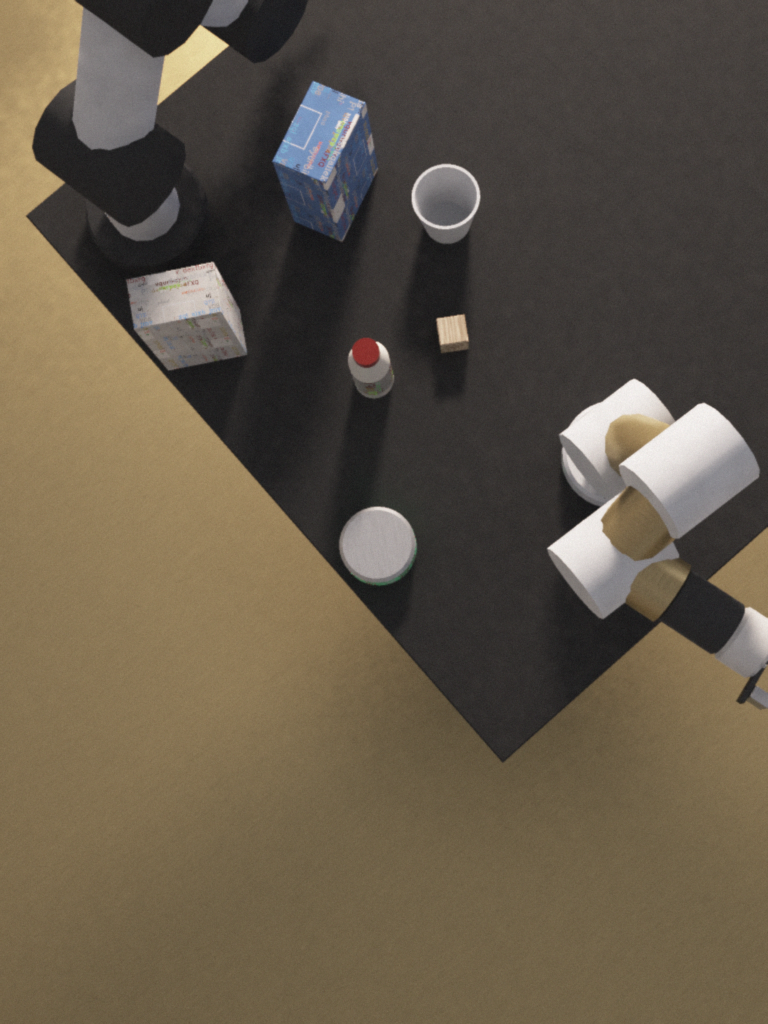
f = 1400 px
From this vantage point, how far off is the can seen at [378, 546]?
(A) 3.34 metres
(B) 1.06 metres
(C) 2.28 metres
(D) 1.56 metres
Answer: D
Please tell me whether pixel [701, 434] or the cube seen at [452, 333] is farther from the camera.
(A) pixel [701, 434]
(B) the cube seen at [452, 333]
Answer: B
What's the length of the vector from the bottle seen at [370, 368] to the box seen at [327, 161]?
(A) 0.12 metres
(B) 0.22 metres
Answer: B
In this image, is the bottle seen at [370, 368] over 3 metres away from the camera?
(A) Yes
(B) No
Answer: B
